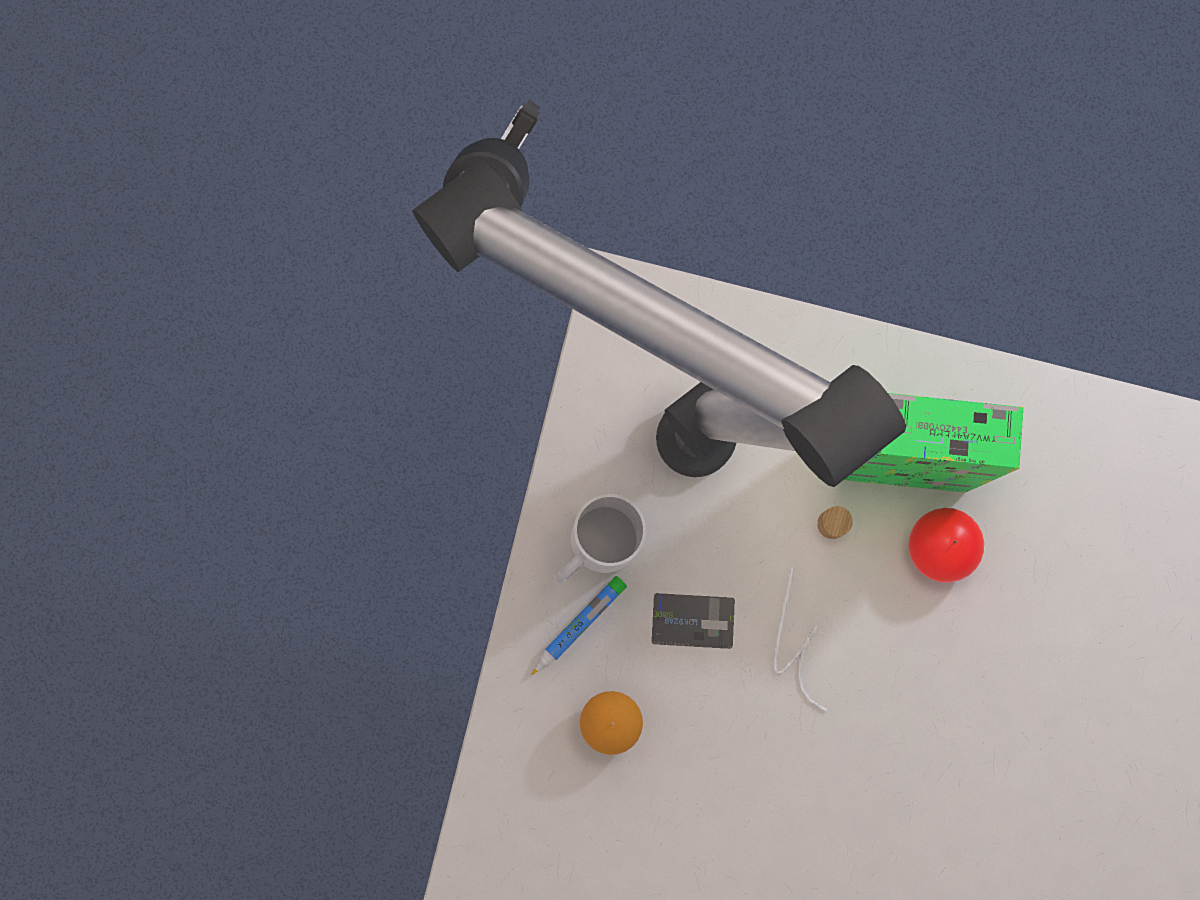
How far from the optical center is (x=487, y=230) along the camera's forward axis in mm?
1495

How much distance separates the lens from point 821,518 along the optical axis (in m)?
1.961

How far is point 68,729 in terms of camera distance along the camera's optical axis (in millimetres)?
2803

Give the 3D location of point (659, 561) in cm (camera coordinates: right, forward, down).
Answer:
(6.3, 197.3, 11.8)

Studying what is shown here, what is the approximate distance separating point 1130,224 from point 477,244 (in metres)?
1.767

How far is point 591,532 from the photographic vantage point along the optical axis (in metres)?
1.969

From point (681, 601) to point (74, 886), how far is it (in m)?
1.282

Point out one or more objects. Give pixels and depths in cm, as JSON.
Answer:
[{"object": "mug", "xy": [605, 535], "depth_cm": 196.9}, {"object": "cylinder", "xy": [835, 522], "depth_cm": 195.3}]

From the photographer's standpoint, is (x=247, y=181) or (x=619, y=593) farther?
(x=247, y=181)

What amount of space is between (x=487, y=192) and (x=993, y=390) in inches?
29.20

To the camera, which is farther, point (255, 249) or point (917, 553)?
point (255, 249)

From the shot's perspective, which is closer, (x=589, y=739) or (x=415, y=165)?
(x=589, y=739)

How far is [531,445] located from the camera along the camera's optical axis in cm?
289.1

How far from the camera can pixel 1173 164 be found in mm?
2999

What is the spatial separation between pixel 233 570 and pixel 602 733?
1.114 metres

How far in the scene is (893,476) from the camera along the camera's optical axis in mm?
1926

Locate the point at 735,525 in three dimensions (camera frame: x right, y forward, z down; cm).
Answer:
(14.4, 198.1, 8.0)

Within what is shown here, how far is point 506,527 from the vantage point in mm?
2873
